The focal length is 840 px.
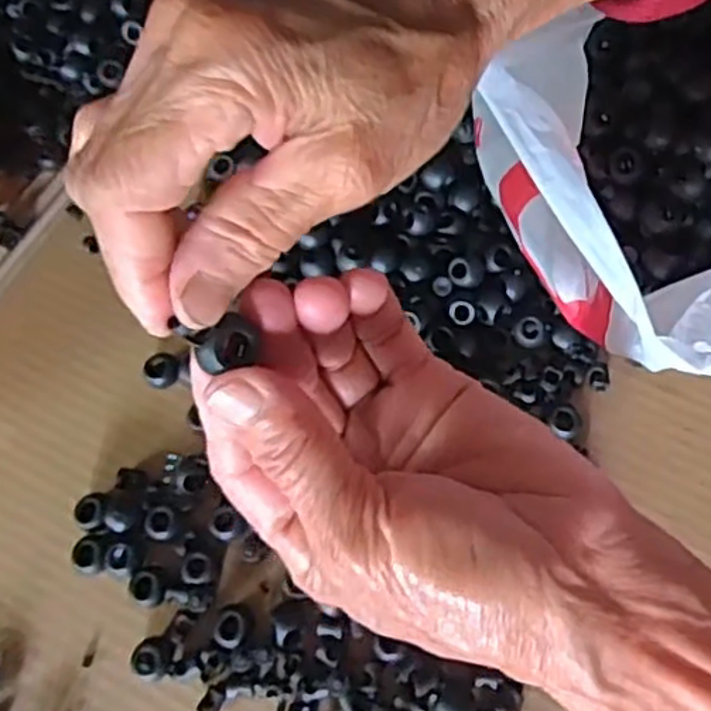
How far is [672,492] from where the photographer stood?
1.154 ft

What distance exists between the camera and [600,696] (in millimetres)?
217

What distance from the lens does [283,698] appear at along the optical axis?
354mm

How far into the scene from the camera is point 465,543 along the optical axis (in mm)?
207

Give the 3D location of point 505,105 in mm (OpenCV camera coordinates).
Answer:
(46, -77, 242)

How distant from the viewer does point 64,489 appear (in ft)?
1.30

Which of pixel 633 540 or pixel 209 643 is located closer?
pixel 633 540

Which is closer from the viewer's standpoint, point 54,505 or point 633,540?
point 633,540

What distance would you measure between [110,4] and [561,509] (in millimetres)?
365

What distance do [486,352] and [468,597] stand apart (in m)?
0.18

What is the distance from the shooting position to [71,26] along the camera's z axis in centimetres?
43.6

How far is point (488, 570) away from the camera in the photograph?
0.21 metres

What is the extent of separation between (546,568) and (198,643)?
0.639ft

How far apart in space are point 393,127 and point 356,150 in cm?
1.2

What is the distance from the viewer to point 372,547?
209 mm

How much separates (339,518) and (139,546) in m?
0.19

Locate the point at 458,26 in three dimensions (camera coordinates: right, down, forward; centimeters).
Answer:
(2.6, -8.2, 19.4)

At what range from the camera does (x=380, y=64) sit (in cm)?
18.1

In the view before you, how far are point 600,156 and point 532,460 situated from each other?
150 millimetres

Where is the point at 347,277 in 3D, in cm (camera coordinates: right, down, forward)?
(-0.1, -2.3, 23.0)
